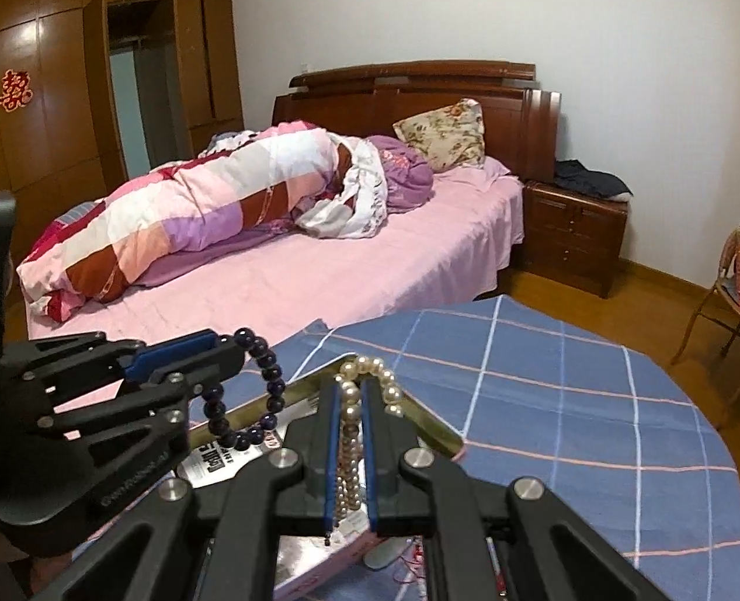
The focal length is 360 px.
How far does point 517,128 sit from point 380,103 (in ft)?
2.754

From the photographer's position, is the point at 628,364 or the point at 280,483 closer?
the point at 280,483

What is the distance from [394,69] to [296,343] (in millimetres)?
2023

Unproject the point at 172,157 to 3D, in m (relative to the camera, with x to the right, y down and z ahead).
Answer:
(-1.743, -1.287, 2.669)

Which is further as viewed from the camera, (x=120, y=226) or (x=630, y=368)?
(x=120, y=226)

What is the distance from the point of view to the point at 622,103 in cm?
129.6

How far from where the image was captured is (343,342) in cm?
41.0

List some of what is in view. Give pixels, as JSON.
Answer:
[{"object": "pearl necklace", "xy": [356, 413]}, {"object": "bracelet", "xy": [263, 396]}]

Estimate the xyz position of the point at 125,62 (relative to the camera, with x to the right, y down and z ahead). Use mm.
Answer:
(-2327, -2340, 2288)

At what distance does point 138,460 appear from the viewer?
0.089 metres

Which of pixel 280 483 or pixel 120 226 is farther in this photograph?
pixel 120 226

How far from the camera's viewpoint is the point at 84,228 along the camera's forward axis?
2.523ft

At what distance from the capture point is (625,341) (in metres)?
1.235

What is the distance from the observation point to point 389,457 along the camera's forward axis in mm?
79

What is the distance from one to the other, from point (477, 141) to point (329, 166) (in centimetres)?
85.5

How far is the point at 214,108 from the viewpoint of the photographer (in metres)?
2.590

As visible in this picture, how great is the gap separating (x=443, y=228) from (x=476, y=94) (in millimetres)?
1037

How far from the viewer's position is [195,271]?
905mm
